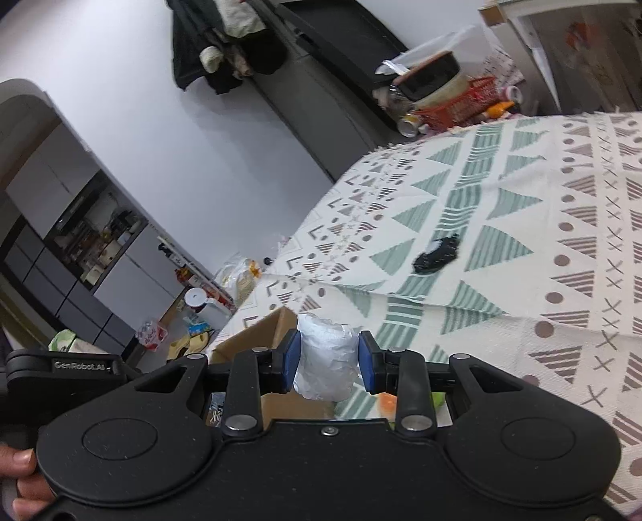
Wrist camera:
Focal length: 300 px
How far into the scene is pixel (556,346), counting from the camera?
Options: 18.8 centimeters | 34.4 centimeters
18.8 centimeters
Checking: how far is pixel (267,142) from my camera right now?
Options: 160.1 centimeters | 75.5 centimeters
160.1 centimeters
How much distance separates the camera from pixel (153,46)?
Options: 167.9 centimeters | 66.8 centimeters | 105.9 centimeters
105.9 centimeters
Guess how far pixel (364,26) is from the lens.
Options: 16.7 centimeters | 78.5 centimeters | 46.8 centimeters | 27.9 centimeters
78.5 centimeters
How far would I have to move to get from pixel (211,226) to pixel (153,46) in a straight line?
Options: 108.4 centimeters | 74.6 centimeters
108.4 centimeters
Compared with pixel (472,174), is pixel (211,226) closer to the camera?
Options: No | Yes
No
Find the distance between pixel (468,402) and the camera.
Options: 6.3 centimeters | 12.6 centimeters | 3.2 centimeters
6.3 centimeters
